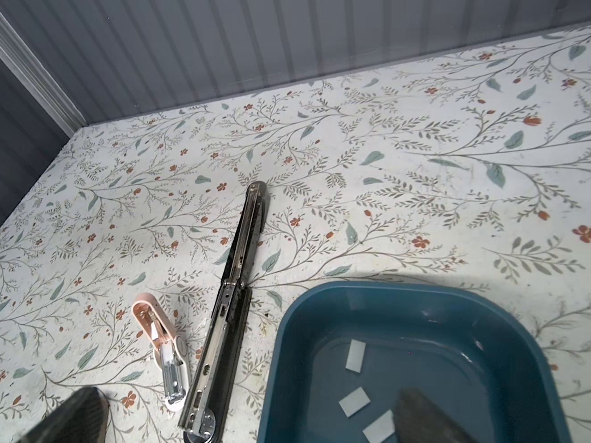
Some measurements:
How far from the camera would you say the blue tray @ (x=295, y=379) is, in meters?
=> 0.250 meters.
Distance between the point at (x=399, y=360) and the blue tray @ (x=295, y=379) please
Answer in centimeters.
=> 8.8 centimeters.
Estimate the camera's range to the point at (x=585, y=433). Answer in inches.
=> 9.0 inches.
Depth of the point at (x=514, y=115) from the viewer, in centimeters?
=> 41.3 centimeters.
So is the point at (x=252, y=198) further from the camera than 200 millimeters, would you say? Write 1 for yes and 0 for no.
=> 1
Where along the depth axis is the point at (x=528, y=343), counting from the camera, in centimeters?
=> 20.4 centimeters.
